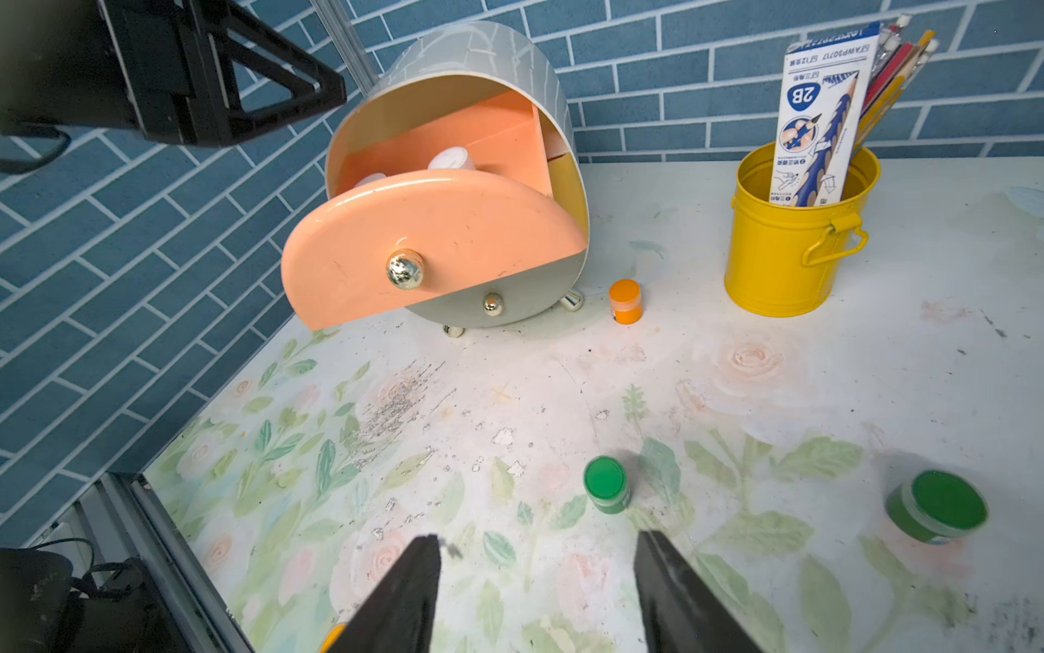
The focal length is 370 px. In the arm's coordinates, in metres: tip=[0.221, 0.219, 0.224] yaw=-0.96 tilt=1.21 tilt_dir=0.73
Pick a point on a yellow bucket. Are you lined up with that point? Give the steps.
Yellow bucket: at (788, 250)
Spot straight below the gripper: (626, 635)
Error right in the image: about 0.179 m
Error up in the image: about 0.226 m
Image right, in the arm's axes = (cos(yaw), sin(yaw)) = (cos(-0.96), sin(-0.96)) = (0.574, -0.819)
Image up, in the arm's axes = (-sin(yaw), cos(yaw)) = (0.819, 0.574)
Move = error right * image right + error up * image up = 0.179 * (0.574, -0.819) + 0.226 * (0.819, 0.574) = (0.288, -0.017) m
Goal = tip + move = (0.221, 0.219) + (0.288, -0.017) = (0.509, 0.202) m
Distance to move = sqrt(0.288^2 + (-0.017)^2) = 0.289 m
Lined up (within 0.02 m)? 0.289 >= 0.02, so no
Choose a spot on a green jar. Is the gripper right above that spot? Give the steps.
Green jar: at (937, 509)
Spot straight below the gripper: (626, 635)
Error right in the image: about 0.193 m
Error up in the image: about 0.049 m
Image right, in the arm's axes = (cos(yaw), sin(yaw)) = (cos(-0.96), sin(-0.96)) = (0.574, -0.819)
Image up, in the arm's axes = (-sin(yaw), cos(yaw)) = (0.819, 0.574)
Move = error right * image right + error up * image up = 0.193 * (0.574, -0.819) + 0.049 * (0.819, 0.574) = (0.151, -0.130) m
Goal = tip + move = (0.221, 0.219) + (0.151, -0.130) = (0.372, 0.089) m
Distance to move = sqrt(0.151^2 + (-0.130)^2) = 0.199 m
Lined up (within 0.02 m)? 0.199 >= 0.02, so no
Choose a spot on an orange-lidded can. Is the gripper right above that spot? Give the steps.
Orange-lidded can: at (625, 293)
Spot straight below the gripper: (626, 635)
Error right in the image: about 0.050 m
Error up in the image: about 0.264 m
Image right, in the arm's axes = (cos(yaw), sin(yaw)) = (cos(-0.96), sin(-0.96)) = (0.574, -0.819)
Image up, in the arm's axes = (-sin(yaw), cos(yaw)) = (0.819, 0.574)
Move = error right * image right + error up * image up = 0.050 * (0.574, -0.819) + 0.264 * (0.819, 0.574) = (0.245, 0.111) m
Goal = tip + move = (0.221, 0.219) + (0.245, 0.111) = (0.466, 0.330) m
Distance to move = sqrt(0.245^2 + 0.111^2) = 0.269 m
Lined up (within 0.02 m)? 0.269 >= 0.02, so no
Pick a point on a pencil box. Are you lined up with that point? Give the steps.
Pencil box: at (828, 64)
Spot straight below the gripper: (626, 635)
Error right in the image: about 0.200 m
Error up in the image: about 0.264 m
Image right, in the arm's axes = (cos(yaw), sin(yaw)) = (cos(-0.96), sin(-0.96)) = (0.574, -0.819)
Image up, in the arm's axes = (-sin(yaw), cos(yaw)) = (0.819, 0.574)
Move = error right * image right + error up * image up = 0.200 * (0.574, -0.819) + 0.264 * (0.819, 0.574) = (0.331, -0.012) m
Goal = tip + move = (0.221, 0.219) + (0.331, -0.012) = (0.552, 0.207) m
Distance to move = sqrt(0.331^2 + (-0.012)^2) = 0.331 m
Lined up (within 0.02 m)? 0.331 >= 0.02, so no
